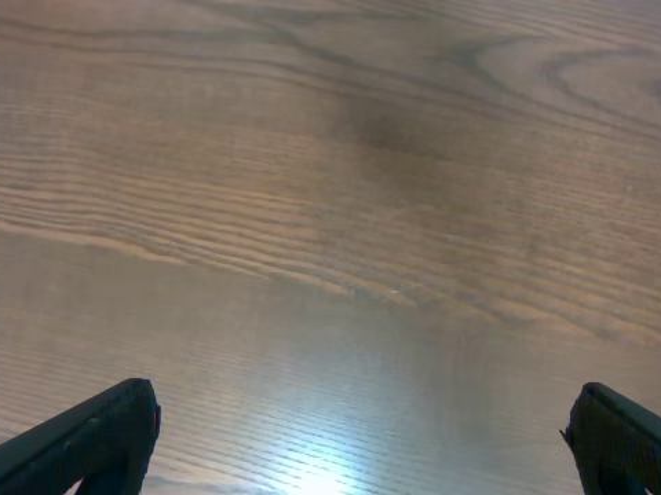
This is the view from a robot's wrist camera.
So how far away from us is pixel (119, 168) in this picture?
Answer:
45.5 cm.
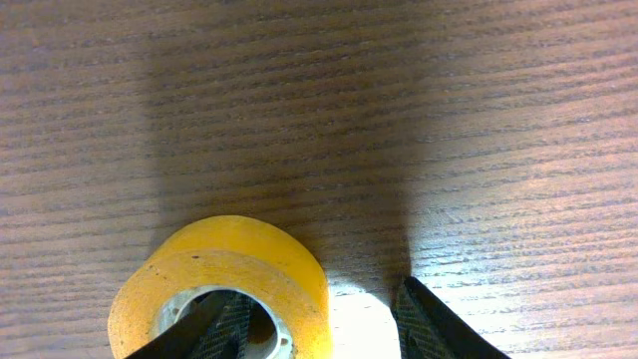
So how far away from us is pixel (370, 55) in this picture?
Answer:
7.8 cm.
